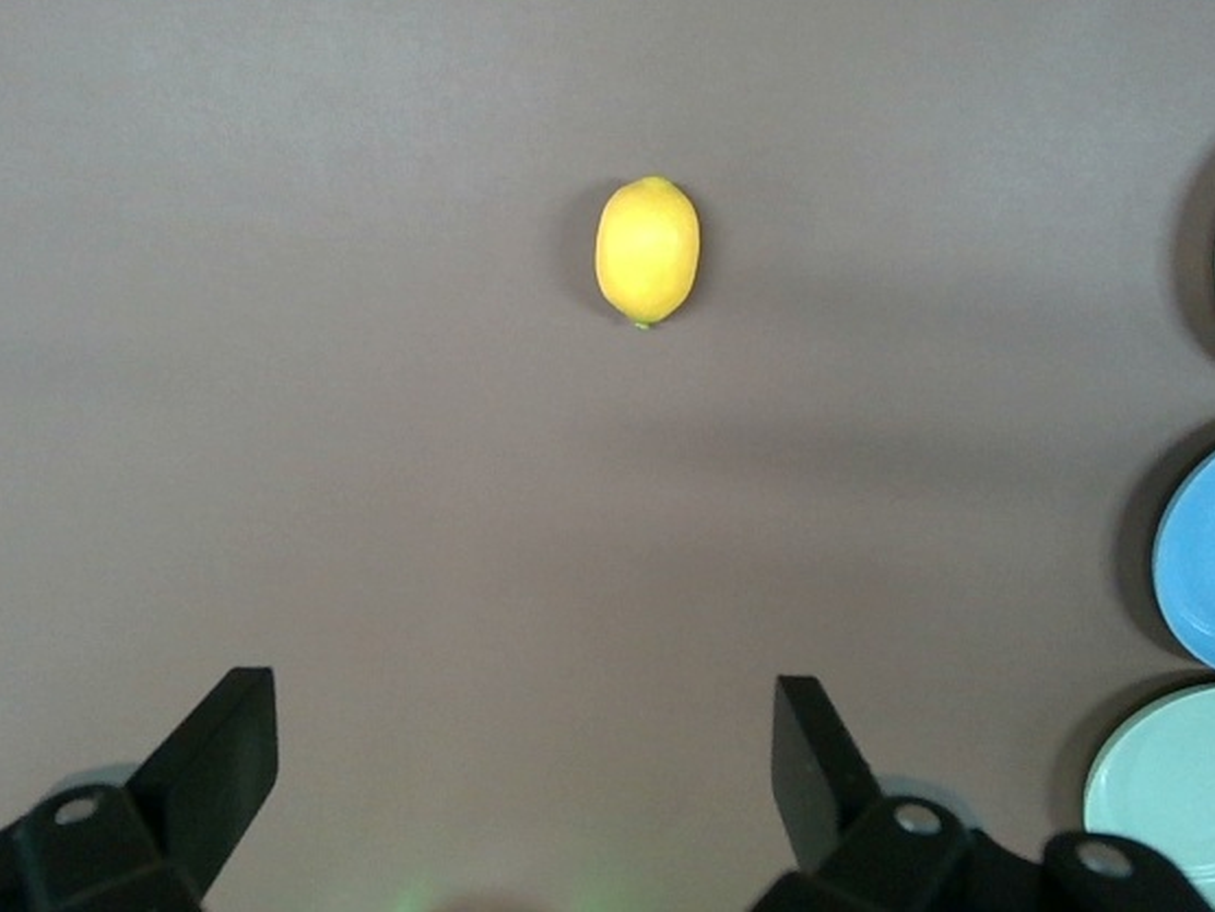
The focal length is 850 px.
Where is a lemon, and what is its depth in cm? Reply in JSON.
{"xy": [647, 232], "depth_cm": 49.3}
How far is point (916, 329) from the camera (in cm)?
55.8
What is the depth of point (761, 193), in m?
0.540
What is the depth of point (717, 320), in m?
0.560
